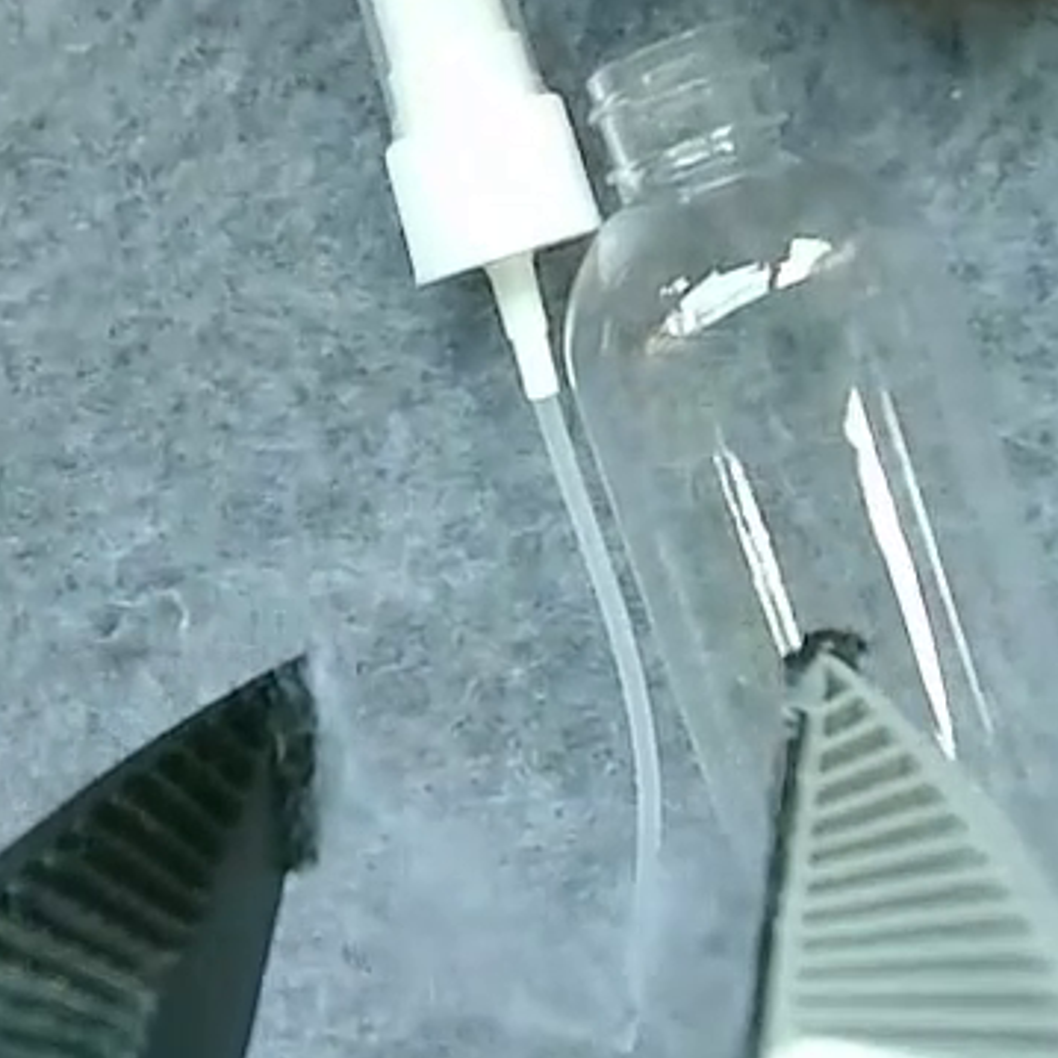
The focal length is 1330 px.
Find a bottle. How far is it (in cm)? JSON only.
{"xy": [773, 363], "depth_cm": 16.8}
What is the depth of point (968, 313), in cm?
16.3
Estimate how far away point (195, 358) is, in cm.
17.9
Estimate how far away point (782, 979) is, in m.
0.086
